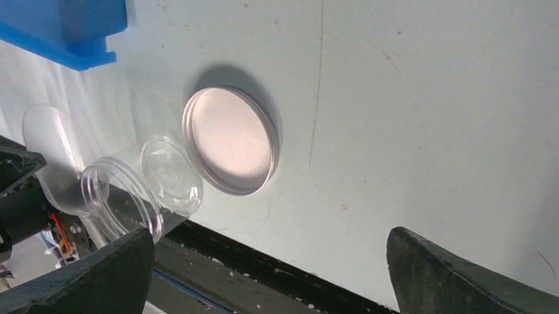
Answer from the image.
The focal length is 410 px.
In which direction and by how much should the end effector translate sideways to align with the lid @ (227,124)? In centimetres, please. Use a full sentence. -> Laterally, the lid @ (227,124) lies away from the gripper tips by 3.2 cm to the left.
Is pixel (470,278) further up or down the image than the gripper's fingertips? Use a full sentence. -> In the image, pixel (470,278) appears further down.
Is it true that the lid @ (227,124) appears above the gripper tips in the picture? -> Yes.
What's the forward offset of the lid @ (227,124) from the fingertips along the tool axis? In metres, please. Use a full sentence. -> Only counting the approach direction, the lid @ (227,124) is forward of the fingertip plane by 0.147 m.
